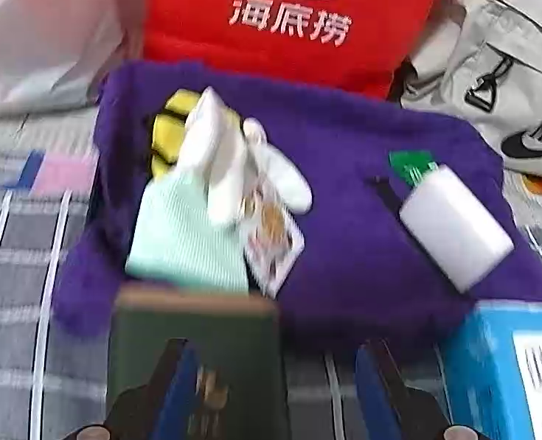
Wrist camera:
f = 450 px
Tell me the distance from the camera to the dark green booklet seen at <210, 388>. [centimetres]
About 17.9cm.
From the surface at <519, 211>, how far is the dark green booklet seen at <210, 388>, in centimetres?
I'd say 39.0cm.
How long would a straight line from the printed card seen at <276, 245> to the purple fluffy cloth seen at <343, 197> be, in centimetres?
I get 9.2cm.
